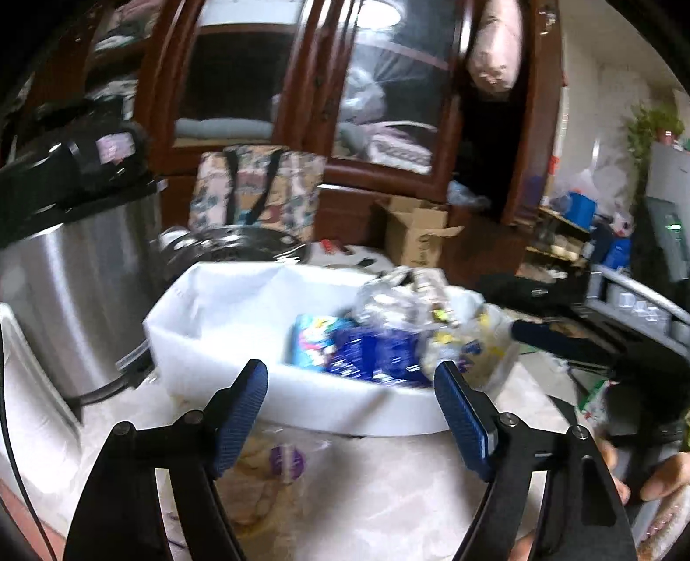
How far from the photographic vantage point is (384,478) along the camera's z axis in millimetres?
178

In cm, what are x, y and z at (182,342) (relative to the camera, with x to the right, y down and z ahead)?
(-10.7, 4.0, 15.1)

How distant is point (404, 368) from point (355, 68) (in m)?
0.68

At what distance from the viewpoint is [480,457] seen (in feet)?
0.19

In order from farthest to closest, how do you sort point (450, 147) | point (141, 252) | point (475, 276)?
point (475, 276) → point (450, 147) → point (141, 252)

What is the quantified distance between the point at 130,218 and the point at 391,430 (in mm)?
279

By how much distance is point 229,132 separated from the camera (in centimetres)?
55.3

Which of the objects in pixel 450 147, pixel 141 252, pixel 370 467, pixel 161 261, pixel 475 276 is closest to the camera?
pixel 370 467

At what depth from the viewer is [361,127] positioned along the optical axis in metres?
0.61

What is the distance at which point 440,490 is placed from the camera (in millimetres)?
167

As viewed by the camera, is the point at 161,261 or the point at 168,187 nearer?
the point at 161,261

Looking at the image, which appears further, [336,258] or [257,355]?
[336,258]

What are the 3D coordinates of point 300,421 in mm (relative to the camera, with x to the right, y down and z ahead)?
(-32, 100, 173)

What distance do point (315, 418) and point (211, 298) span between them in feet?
0.55

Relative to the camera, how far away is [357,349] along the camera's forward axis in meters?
0.20

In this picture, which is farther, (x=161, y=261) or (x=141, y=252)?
(x=161, y=261)

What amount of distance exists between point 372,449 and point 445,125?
2.351 feet

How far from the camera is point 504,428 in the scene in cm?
6.3

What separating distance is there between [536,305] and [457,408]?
67 millimetres

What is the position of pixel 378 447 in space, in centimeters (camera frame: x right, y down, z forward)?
(3.0, 14.9, 20.7)

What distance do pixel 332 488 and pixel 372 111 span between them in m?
0.73

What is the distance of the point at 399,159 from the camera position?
0.63 m

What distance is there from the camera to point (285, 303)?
11.28 inches
